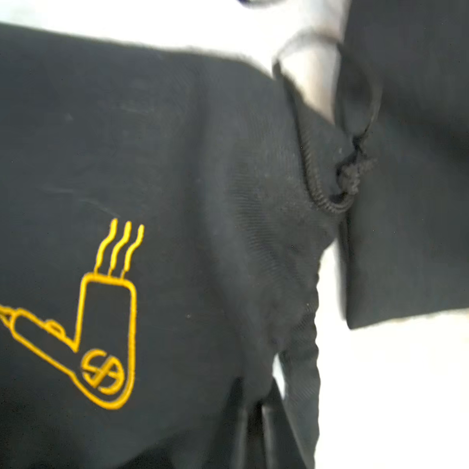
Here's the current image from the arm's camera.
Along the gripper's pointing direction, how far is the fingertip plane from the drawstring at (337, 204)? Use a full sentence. Measured along the approach axis, the fingertips are short of the drawstring at (337, 204) by 5.1 cm.
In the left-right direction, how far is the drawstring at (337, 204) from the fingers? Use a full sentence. The lateral shift required before the jaws line up with the drawstring at (337, 204) is 3.7 cm to the right.
